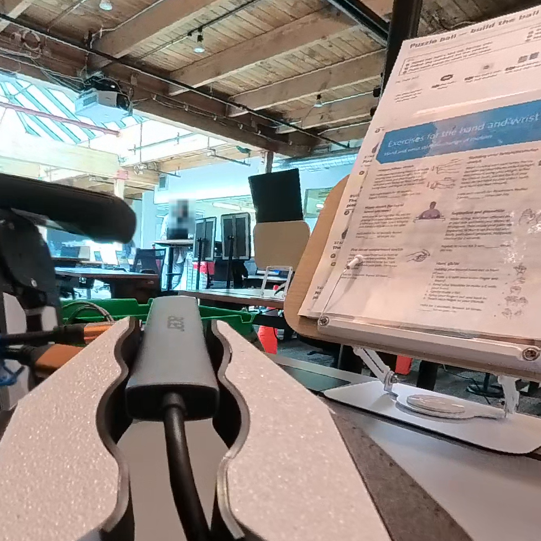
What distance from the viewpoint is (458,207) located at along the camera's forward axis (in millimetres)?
555

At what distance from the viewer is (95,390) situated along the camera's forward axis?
90 mm

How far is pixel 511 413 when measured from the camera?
0.568m

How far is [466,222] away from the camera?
0.541 m

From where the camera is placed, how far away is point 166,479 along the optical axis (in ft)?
1.006

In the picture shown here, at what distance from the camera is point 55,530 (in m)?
0.056

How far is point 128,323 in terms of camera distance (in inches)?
4.72

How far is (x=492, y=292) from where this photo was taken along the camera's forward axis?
48.4 centimetres

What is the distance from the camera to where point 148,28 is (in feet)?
16.731

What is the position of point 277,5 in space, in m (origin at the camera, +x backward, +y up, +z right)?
(-5.261, 2.556, -0.066)

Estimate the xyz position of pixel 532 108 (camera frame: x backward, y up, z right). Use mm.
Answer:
(-583, 153, 255)
